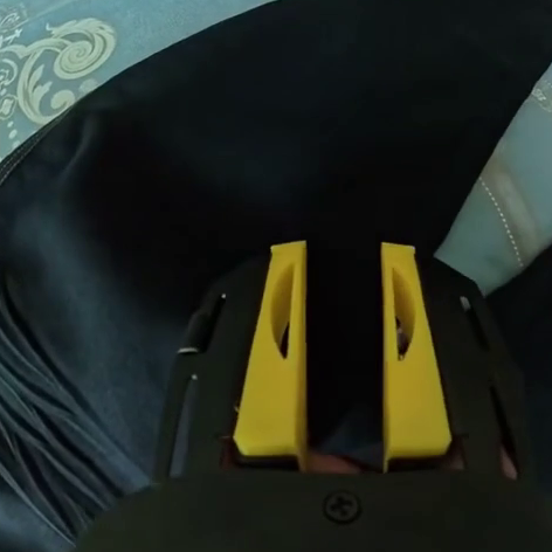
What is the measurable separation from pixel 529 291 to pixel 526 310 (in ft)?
0.06

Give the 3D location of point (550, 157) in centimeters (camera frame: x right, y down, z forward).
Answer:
(29.6, -13.1, 26.0)

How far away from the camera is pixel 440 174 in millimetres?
253

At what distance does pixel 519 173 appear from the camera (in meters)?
0.26

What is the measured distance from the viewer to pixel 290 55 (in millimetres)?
273

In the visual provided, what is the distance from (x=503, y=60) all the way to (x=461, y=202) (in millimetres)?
226

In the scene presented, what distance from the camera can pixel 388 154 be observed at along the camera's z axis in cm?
25.8

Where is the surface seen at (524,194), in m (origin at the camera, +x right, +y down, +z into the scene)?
(0.239, -0.079, 0.252)

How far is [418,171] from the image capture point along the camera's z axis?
0.26 meters

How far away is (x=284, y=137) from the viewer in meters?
0.25

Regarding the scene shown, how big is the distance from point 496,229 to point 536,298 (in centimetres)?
7.2

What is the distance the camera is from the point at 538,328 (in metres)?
0.22

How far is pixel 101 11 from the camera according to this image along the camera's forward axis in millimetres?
296

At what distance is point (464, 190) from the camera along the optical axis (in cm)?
24.8

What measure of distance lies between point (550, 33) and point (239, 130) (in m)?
0.52

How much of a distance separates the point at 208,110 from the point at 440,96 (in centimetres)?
22.2

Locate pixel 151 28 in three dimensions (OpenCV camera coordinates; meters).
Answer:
(-0.150, -0.262, 0.288)

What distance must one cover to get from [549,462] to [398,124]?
1.118ft
